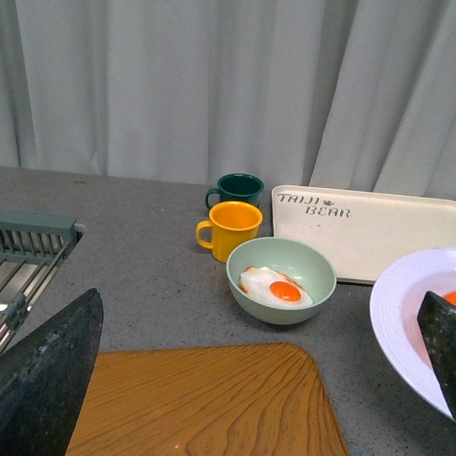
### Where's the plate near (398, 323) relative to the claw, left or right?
Right.

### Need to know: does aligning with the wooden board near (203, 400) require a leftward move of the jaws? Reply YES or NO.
YES.

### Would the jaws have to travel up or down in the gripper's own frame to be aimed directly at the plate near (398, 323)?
Down.

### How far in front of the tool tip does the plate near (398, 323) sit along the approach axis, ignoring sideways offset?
About 18.8 cm.

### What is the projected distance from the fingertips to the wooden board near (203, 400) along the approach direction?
About 15.6 cm.

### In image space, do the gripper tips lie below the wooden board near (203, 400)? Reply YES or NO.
NO.

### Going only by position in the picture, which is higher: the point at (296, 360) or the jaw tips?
The jaw tips.

